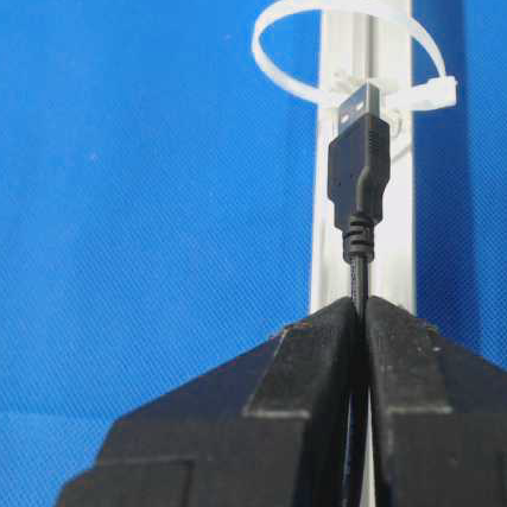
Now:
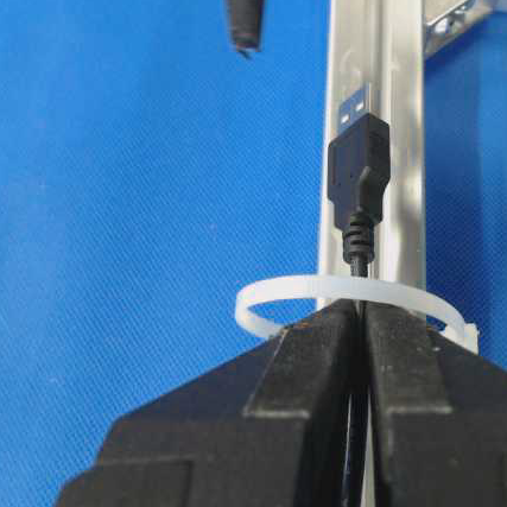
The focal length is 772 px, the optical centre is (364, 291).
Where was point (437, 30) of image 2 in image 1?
out of view
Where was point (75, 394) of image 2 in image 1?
[114, 169]
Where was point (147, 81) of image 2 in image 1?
out of view
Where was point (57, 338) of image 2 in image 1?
[97, 127]
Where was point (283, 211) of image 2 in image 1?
[290, 26]
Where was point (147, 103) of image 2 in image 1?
out of view
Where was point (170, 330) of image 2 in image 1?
[194, 120]
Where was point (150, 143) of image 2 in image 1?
out of view
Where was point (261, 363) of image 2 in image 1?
on the gripper
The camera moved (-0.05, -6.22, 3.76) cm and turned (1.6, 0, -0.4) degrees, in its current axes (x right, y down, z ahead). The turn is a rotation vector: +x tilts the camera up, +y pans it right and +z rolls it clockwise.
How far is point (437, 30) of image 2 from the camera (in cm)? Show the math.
Same point in image 1: out of view, so can't triangulate
Depth ≈ 24.6 cm
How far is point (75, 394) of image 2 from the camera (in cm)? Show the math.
Same point in image 1: (114, 169)
Lens distortion: small
Without the rotation = (114, 169) rotated by (-1.6, 0, 0.4) degrees = (116, 189)
Disparity in y = 189 − 394 = -205 px
Pixels from centre = 189 − 291 = -102 px
Depth = (focal length × move down − pixels from centre × move ahead) ÷ disparity = (772 × (-6.22) − (-102) × 3.76) ÷ (-205) = (-4801.84 − (-383.52)) ÷ (-205) = -4418.32 ÷ (-205) = 21.6 cm
